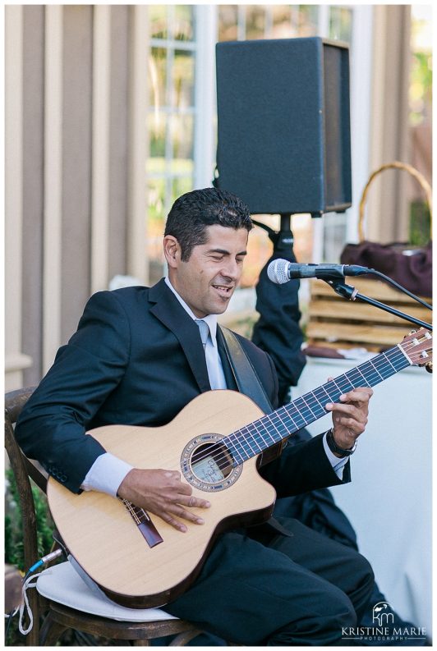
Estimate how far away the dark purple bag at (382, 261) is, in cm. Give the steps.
Edges: (340, 263), (432, 264)
Real span across the line of sight ~ 36.3 cm
Apparent span = sqrt((432 - 340)**2 + (264 - 263)**2) = 92 px
Focal length ~ 1520 px
Depth = focal length * real span / apparent span = 1520 * 36.3 / 92 = 599.7 cm
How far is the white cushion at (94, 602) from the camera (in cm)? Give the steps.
Edges: (37, 580), (174, 619)
Real span across the line of sight ~ 35.1 cm
Apparent span = sqrt((174 - 37)**2 + (619 - 580)**2) = 142 px
Depth = focal length * real span / apparent span = 1520 * 35.1 / 142 = 375.7 cm
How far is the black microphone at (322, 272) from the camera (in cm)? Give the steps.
Edges: (266, 271), (369, 271)
Real span across the line of sight ~ 24.7 cm
Apparent span = 369 - 266 = 103 px
Depth = focal length * real span / apparent span = 1520 * 24.7 / 103 = 364.5 cm
